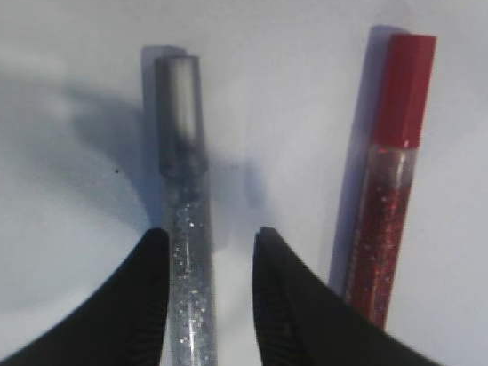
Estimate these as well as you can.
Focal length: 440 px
[request] What is the Euclidean distance from the gripper fingertips to the silver glitter glue @ <187, 212>?
[reply] 15 mm
[request] How far above or below the gripper's pointing line does the red glue @ <386, 194> sit in the in-hand camera?
[reply] 11 mm up
[request] what's the forward distance to the red glue @ <386, 194> from the fingertips along the tool axis
[reply] 18 mm
[request] How far laterally do the gripper fingers have to travel to be aligned with the red glue @ <386, 194>?
[reply] 53 mm to the right
